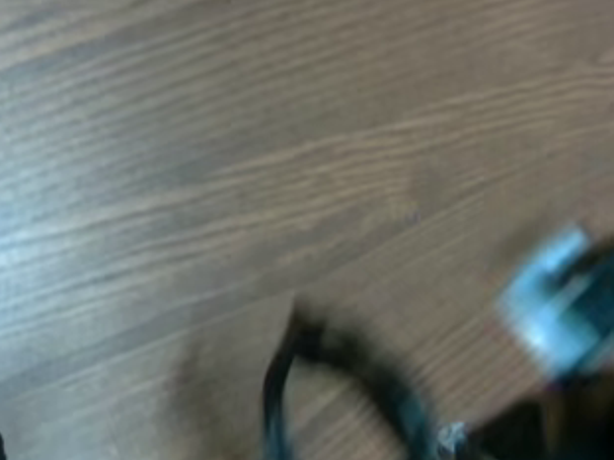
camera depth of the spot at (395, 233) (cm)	48.6
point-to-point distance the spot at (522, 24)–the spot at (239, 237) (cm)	35.8
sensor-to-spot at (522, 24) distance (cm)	60.4
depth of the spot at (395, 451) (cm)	46.2
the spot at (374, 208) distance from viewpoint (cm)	47.8
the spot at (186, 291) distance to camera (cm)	38.7
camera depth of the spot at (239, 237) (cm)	41.2
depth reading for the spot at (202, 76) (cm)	41.4
